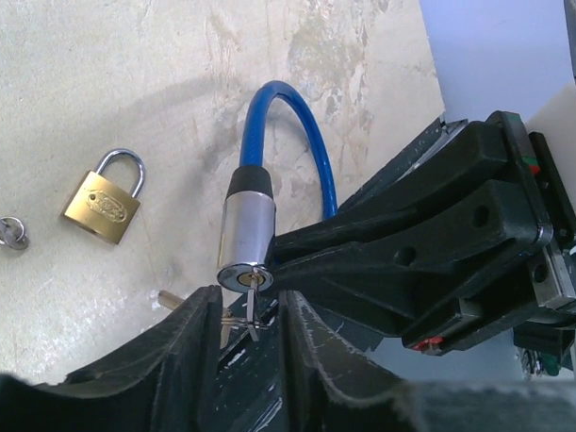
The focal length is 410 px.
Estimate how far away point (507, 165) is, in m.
0.145
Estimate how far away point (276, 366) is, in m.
0.349
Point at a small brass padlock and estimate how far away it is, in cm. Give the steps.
Position in the image: (102, 207)
Edges: (85, 176), (138, 207)
Span in pixels = √((138 - 85)² + (207 - 176)²) = 61 px
True span ≈ 3.6 cm
Distance = focal length × true span / span in pixels = 410 × 3.6 / 61 = 24.2 cm
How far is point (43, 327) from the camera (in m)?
0.228
